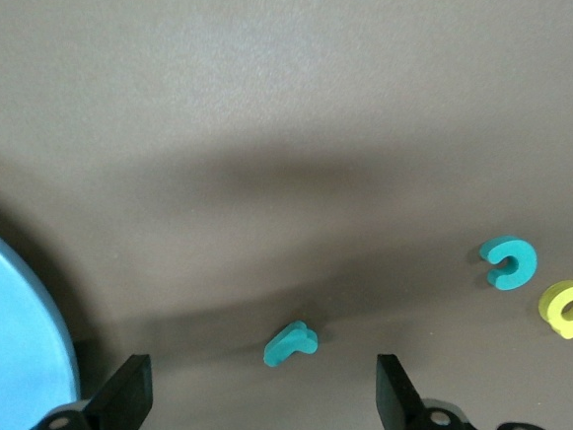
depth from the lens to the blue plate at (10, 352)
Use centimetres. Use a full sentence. In this image, the depth of the blue plate at (10, 352) is roughly 17.8 cm.
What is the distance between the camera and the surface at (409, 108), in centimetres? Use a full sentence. The depth of the surface at (409, 108) is 16.2 cm.
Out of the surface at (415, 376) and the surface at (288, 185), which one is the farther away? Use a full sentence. Ranking the surface at (415, 376) and the surface at (288, 185) by depth, the farther comes out as the surface at (415, 376).
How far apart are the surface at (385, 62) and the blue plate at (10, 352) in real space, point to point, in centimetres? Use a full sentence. The direct distance between the surface at (385, 62) and the blue plate at (10, 352) works out to 21.3 cm.
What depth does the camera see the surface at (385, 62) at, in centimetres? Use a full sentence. The surface at (385, 62) appears at a camera distance of 15.7 cm.
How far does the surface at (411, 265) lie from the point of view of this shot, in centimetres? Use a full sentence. Measured from the camera, the surface at (411, 265) is 18.0 cm away.
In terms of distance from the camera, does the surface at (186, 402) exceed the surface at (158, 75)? Yes
